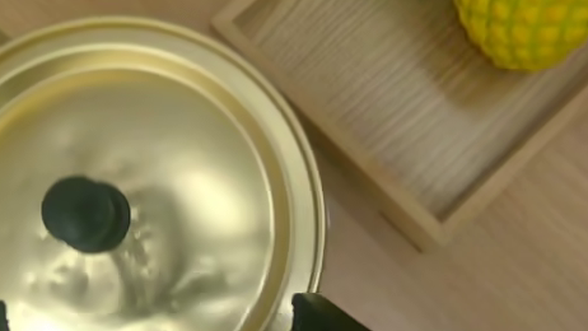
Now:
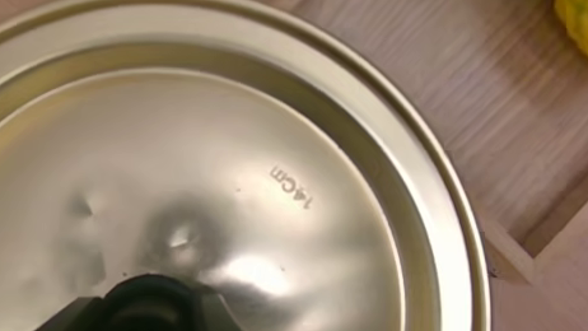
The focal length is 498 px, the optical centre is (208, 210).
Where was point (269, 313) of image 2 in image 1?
[170, 217]
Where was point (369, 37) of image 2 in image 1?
[305, 43]
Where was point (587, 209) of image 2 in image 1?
[492, 183]
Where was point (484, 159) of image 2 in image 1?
[404, 143]
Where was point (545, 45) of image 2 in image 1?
[459, 51]
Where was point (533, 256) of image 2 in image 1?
[443, 222]
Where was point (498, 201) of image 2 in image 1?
[418, 180]
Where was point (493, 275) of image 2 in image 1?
[418, 248]
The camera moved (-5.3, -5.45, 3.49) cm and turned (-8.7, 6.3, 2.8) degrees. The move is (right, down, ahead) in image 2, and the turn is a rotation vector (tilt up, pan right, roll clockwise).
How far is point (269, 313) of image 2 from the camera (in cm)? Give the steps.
In image 1: (170, 217)
Lens distortion: small
With the camera's turn undone = (170, 217) rotated by (8.7, -6.3, -2.8) degrees = (112, 144)
Parallax in y = 144 − 313 = -169 px
Pixels from centre = 144 − 210 = -66 px
Depth = (focal length × move down − pixels from centre × move ahead) / parallax = (498 × (-5.45) − (-66) × 3.49) / (-169) = (-2714.1 − (-230.34)) / (-169) = -2483.76 / (-169) = 14.7 cm
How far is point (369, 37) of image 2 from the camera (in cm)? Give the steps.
In image 1: (305, 43)
Lens distortion: small
With the camera's turn undone = (305, 43) rotated by (8.7, -6.3, -2.8) degrees = (243, -47)
Parallax in x = 243 − 369 = -126 px
Pixels from centre = 243 − 208 = 35 px
Depth = (focal length × move right − pixels from centre × move ahead) / parallax = (498 × (-5.3) − 35 × 3.49) / (-126) = (-2639.4 − 122.15) / (-126) = -2761.55 / (-126) = 21.9 cm
